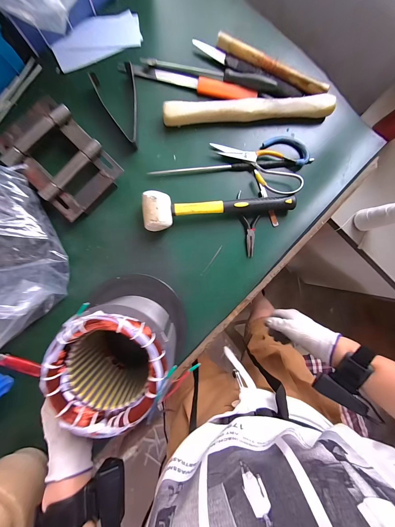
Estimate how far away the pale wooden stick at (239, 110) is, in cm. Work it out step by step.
Endpoints: (162, 114), (336, 107)
Actual size ≈ 32.4 cm
Apparent size = √((336 − 162)² + (114 − 107)²) = 174 px
Focal length ≈ 220 px
Distance = focal length × actual size ÷ apparent size = 220 × 32.4 ÷ 174 = 41.0 cm
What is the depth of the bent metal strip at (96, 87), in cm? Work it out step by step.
Endpoints: (88, 72), (136, 149)
Actual size ≈ 16.8 cm
Apparent size = √((136 − 88)² + (149 − 72)²) = 91 px
Distance = focal length × actual size ÷ apparent size = 220 × 16.8 ÷ 91 = 40.6 cm
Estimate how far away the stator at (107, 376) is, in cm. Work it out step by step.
Endpoints: (109, 301), (109, 438)
Actual size ≈ 19.9 cm
Apparent size = 438 − 301 = 137 px
Distance = focal length × actual size ÷ apparent size = 220 × 19.9 ÷ 137 = 32.0 cm
